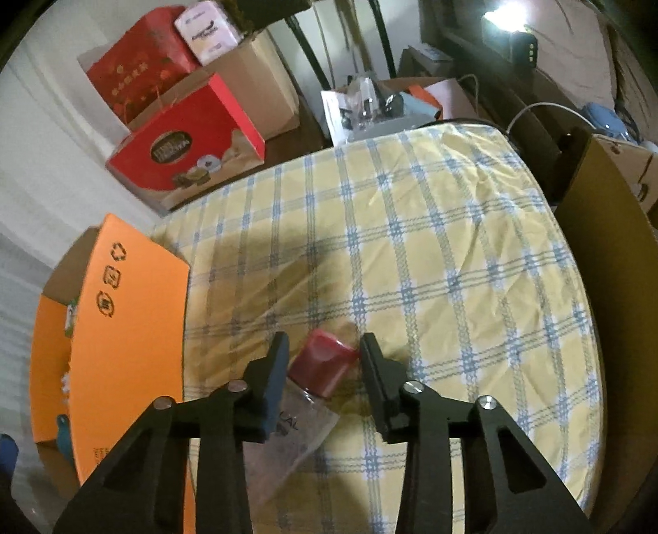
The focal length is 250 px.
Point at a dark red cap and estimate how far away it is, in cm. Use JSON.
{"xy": [323, 360], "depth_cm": 11.1}
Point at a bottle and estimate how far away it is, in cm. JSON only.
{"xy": [304, 423], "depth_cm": 10.3}
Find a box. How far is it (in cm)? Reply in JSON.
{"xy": [202, 139], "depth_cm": 42.1}
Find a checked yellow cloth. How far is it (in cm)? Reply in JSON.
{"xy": [426, 240], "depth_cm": 14.6}
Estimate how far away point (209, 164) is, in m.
0.48
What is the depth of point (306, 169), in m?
0.20
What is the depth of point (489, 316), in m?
0.12
